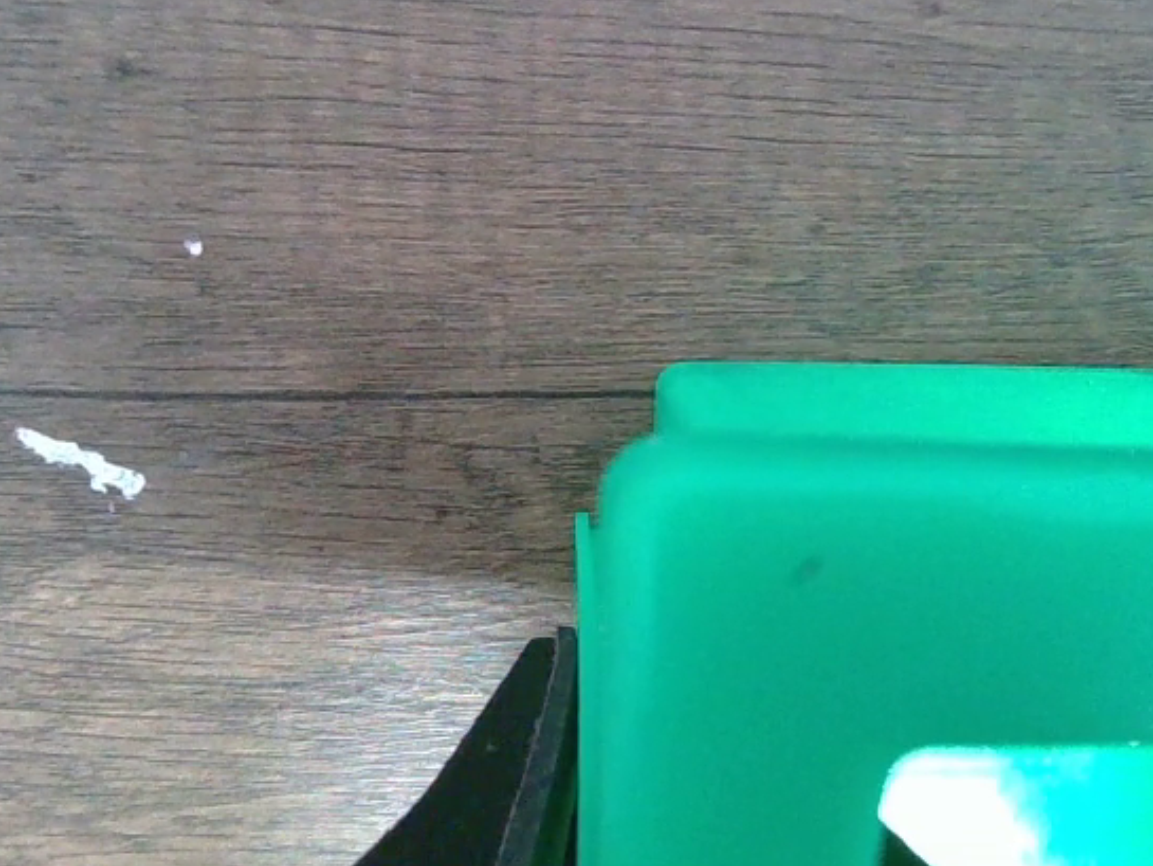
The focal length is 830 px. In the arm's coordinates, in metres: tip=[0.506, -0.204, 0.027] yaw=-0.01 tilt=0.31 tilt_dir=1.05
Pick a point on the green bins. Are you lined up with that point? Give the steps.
Green bins: pixel (900, 587)
Spot straight below the gripper: (619, 622)
Offset right in the image ~ 0.008 m
Offset up in the image ~ 0.030 m
Image right, in the arm's axes = (cos(yaw), sin(yaw)) = (cos(-0.01), sin(-0.01)) = (1.000, -0.010)
Image up, in the arm's axes = (-sin(yaw), cos(yaw)) = (0.010, 1.000)
Move = offset right * image right + offset up * image up = 0.008 * (1.000, -0.010) + 0.030 * (0.010, 1.000) = (0.008, 0.030) m
Goal = tip + move = (0.506, -0.204) + (0.008, 0.030) = (0.514, -0.174) m
Length of the move = sqrt(0.008**2 + 0.030**2) = 0.031 m
Lined up (within 0.02 m)? 0.031 >= 0.02, so no
